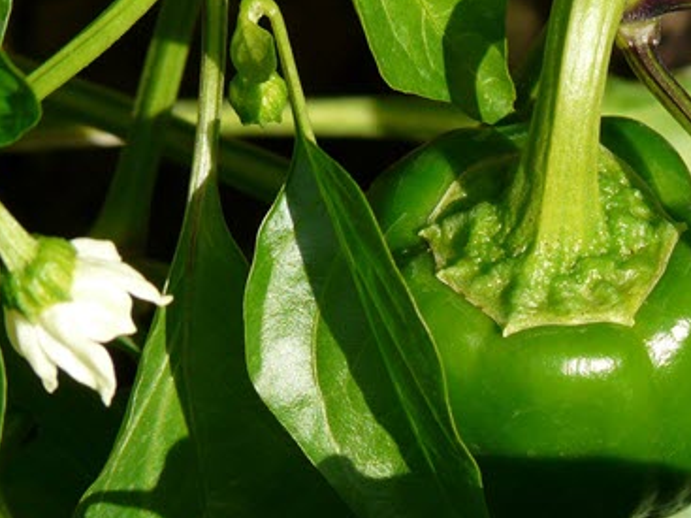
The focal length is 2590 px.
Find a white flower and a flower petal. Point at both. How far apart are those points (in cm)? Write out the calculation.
White flower: at (74, 309), depth ≈ 43.4 cm
Flower petal: at (119, 279), depth ≈ 43.9 cm
Gap in the image plane ≈ 0.8 cm
Depth gap = 43.9 − 43.4 = 0.5 cm
Total distance = √(gap in the image plane² + depth gap²) = √(0.8² + 0.5²) = 0.9 cm
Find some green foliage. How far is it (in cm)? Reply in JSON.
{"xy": [358, 370], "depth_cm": 46.5}
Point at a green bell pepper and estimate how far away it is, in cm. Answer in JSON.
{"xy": [580, 379], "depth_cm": 47.5}
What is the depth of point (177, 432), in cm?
48.3
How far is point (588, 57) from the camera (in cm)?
46.7
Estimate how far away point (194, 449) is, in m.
0.485
